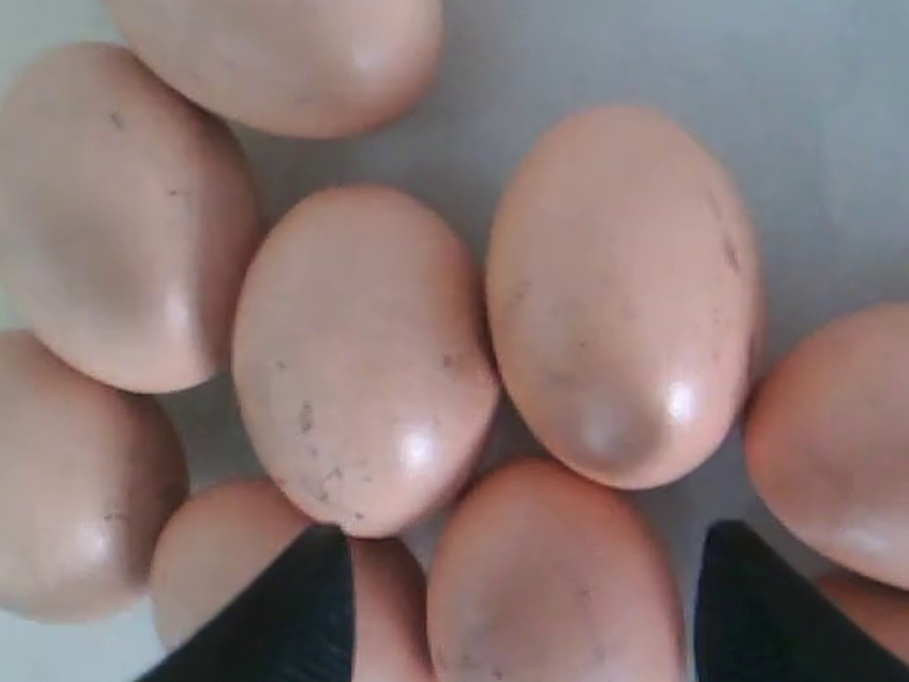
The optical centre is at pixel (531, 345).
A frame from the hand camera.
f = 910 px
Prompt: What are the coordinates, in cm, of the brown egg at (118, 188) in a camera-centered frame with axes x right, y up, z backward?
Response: -6.1, 2.3, -13.6

